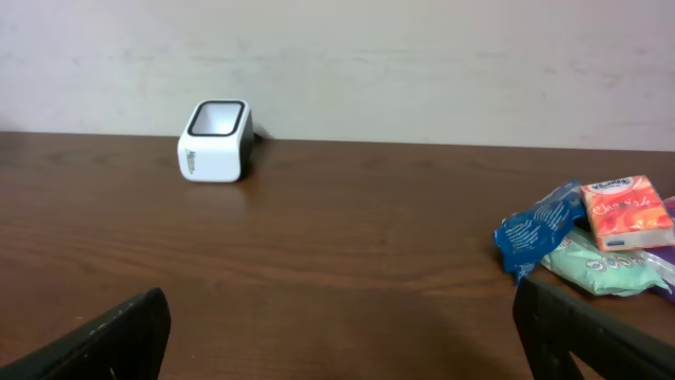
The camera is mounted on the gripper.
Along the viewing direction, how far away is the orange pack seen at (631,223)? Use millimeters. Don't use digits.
three hundred fourteen millimetres
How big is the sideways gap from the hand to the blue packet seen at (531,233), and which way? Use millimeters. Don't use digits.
one hundred eighty-one millimetres right
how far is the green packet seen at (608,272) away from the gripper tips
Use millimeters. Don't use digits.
three hundred fourteen millimetres
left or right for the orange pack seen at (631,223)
right
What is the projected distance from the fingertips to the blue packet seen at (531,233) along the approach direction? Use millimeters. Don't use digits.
two hundred millimetres
